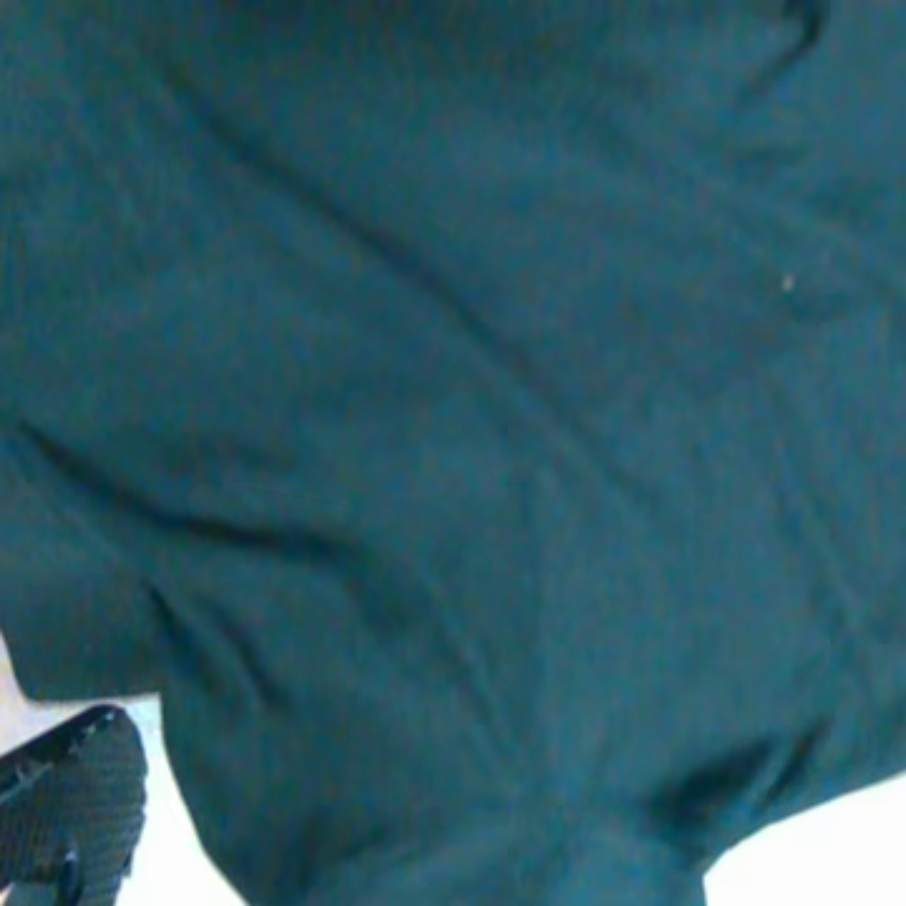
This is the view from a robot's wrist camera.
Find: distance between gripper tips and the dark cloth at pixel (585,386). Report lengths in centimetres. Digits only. 24.0
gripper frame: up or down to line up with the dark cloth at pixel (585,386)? down
